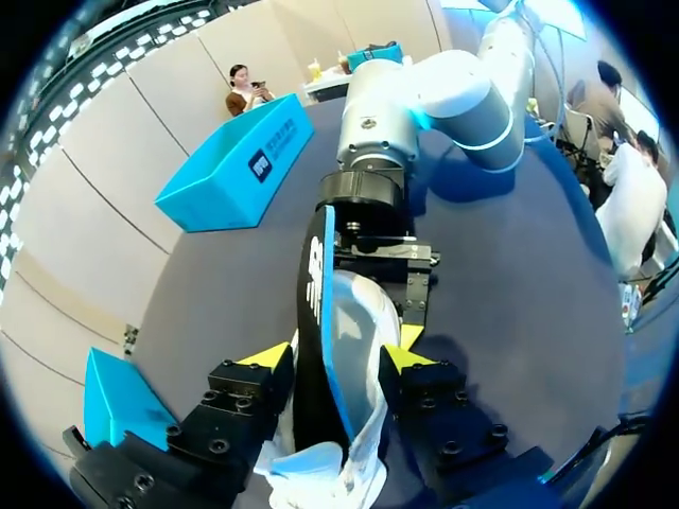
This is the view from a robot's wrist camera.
1. Find the distance between point [272, 116] and the camera. Give it in cm. Round it.
Maybe 41cm.
2. Say whether point [511, 204] is located less than 60cm from the camera that shot this. True or false?
true
3. Taking depth into account, what's the distance between point [272, 116] and point [245, 243] in cm? Round it.
Looks like 29cm.
4. Which one is less deep in the scene, point [504, 209] or point [441, 390]?
It's point [441, 390].
5. Which would the camera see as farther away: point [245, 243] or point [289, 284]?
Point [245, 243] is further away.
